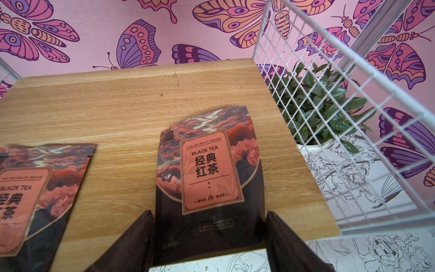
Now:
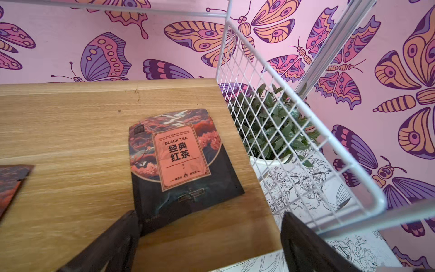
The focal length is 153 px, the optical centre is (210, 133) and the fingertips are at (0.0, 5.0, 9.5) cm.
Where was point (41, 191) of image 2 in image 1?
[106, 166]
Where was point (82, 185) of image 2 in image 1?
[138, 163]
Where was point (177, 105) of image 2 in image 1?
[215, 88]
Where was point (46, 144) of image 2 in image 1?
[104, 126]
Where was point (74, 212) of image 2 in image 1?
[134, 185]
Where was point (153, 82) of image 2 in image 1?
[189, 66]
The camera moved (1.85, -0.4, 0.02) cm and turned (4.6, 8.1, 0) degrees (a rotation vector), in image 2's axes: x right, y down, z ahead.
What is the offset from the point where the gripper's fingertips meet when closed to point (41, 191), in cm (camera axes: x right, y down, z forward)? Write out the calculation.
Match in image 1: (106, 166)
Lens distortion: small
With the camera's turn undone = (106, 166) rotated by (-4.6, -8.1, 0) degrees = (68, 184)
Parallax in x = 68 − 41 = 27 px
Pixels from centre = 68 − 210 = -142 px
Depth = (focal length × move right − pixels from centre × move ahead) / parallax = (153 × 1.85 − (-142) × 0.02) / 27 = (283.05 − (-2.84)) / 27 = 285.89 / 27 = 10.6 cm
Right of the camera ≈ -11.8 cm
Down from the camera ≈ 3.8 cm
From the fingertips = (right, down, depth) − fingertips = (-11.8, 3.8, 10.6) − (0.0, 5.0, 9.5) = (-11.8, -1.2, 1.1) cm
Would the fingertips close on that exact spot? no
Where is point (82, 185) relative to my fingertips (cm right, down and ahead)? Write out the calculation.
Match in image 1: (138, 163)
Lens distortion: small
With the camera's turn undone = (138, 163) rotated by (-4.6, -8.1, 0) degrees = (108, 179)
Parallax in x = 108 − 82 = 26 px
Pixels from centre = 108 − 210 = -102 px
Depth = (focal length × move right − pixels from centre × move ahead) / parallax = (153 × 1.85 − (-102) × 0.02) / 26 = (283.05 − (-2.04)) / 26 = 285.09 / 26 = 11.0 cm
Right of the camera ≈ -9.2 cm
Down from the camera ≈ 3.5 cm
From the fingertips = (right, down, depth) − fingertips = (-9.2, 3.5, 11.0) − (0.0, 5.0, 9.5) = (-9.2, -1.5, 1.5) cm
Would the fingertips close on that exact spot? no
